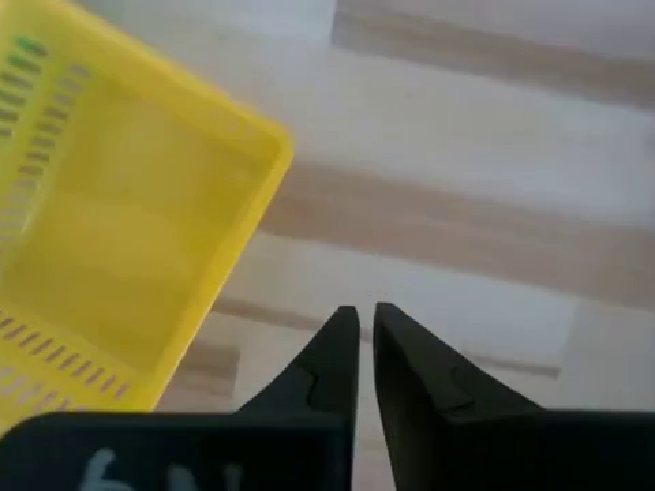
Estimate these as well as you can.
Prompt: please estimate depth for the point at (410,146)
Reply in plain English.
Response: The point at (410,146) appears at a camera distance of 0.212 metres.

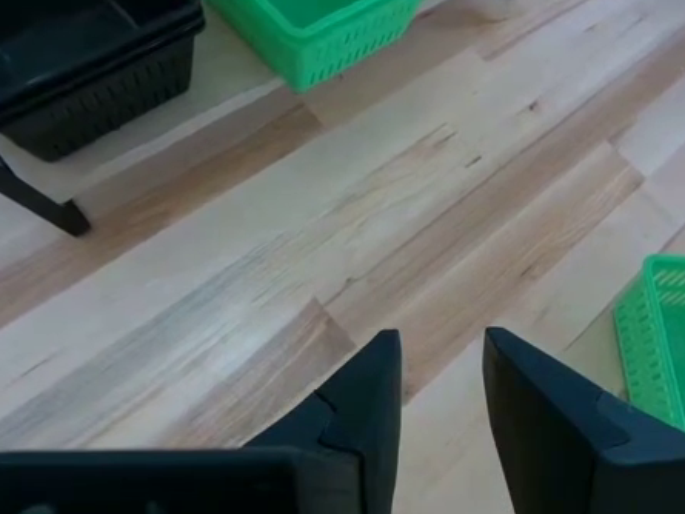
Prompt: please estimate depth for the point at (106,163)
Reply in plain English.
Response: The point at (106,163) appears at a camera distance of 0.284 metres.

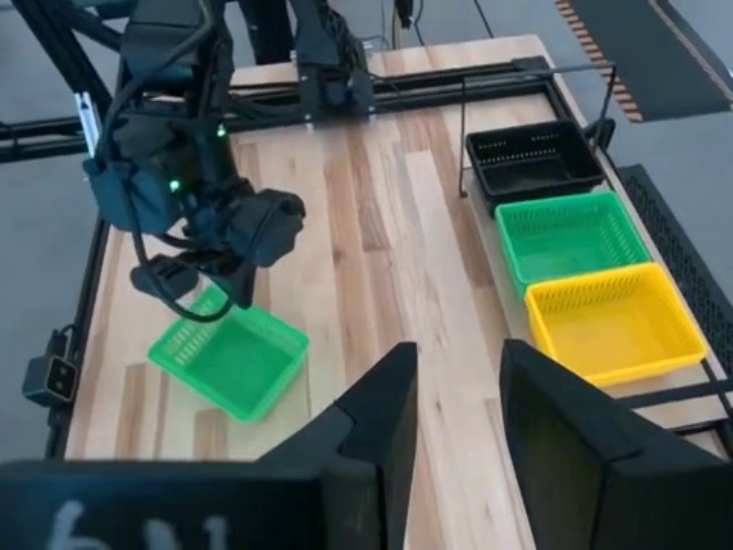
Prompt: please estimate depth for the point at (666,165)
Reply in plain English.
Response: The point at (666,165) appears at a camera distance of 1.920 metres.

